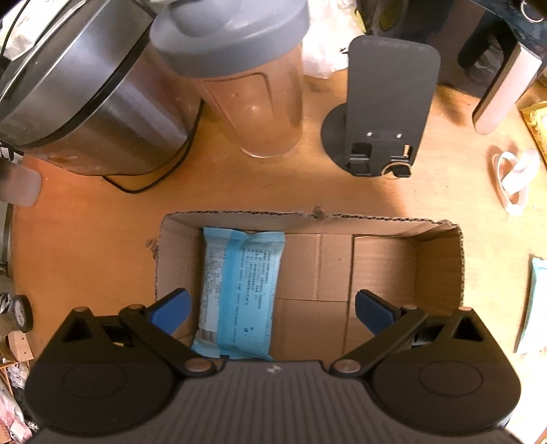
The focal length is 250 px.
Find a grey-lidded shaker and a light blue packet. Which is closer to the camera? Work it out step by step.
Grey-lidded shaker: at (253, 85), depth ≈ 12.6 cm
Light blue packet: at (239, 290), depth ≈ 21.3 cm
Compare the depths: 12.6 < 21.3
Closer: grey-lidded shaker
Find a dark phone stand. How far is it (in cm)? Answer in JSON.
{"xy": [386, 112], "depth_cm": 15.6}
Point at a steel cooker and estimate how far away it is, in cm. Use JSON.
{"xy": [85, 85], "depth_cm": 10.5}
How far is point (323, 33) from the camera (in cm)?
19.5
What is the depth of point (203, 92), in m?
0.138
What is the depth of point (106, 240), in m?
0.274
